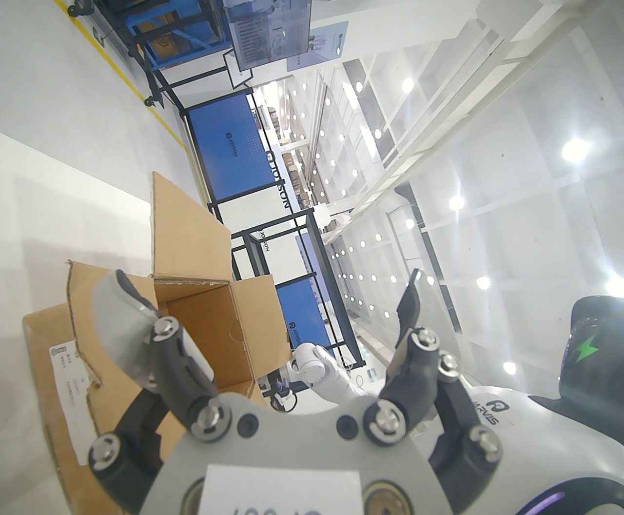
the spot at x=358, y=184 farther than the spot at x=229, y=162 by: 2.53 meters
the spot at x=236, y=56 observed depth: 2.32 meters
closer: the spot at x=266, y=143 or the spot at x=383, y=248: The spot at x=266, y=143
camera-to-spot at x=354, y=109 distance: 4.92 meters
